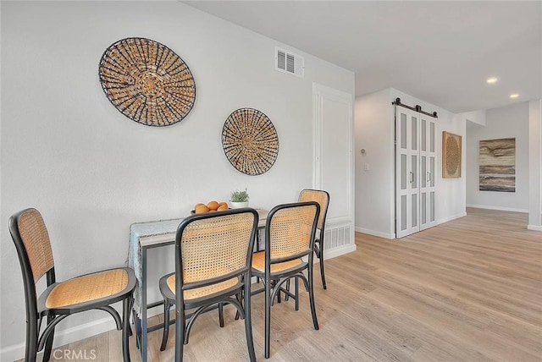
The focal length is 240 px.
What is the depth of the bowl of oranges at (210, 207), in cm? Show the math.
Endpoints: (191, 211), (228, 206)
Actual size ≈ 30.0 cm
Size in the image = √((228 - 191)² + (211 - 206)²) = 37 px
Distance from the camera = focal length × actual size / size in the image = 240 × 30.0 / 37 = 194.6 cm
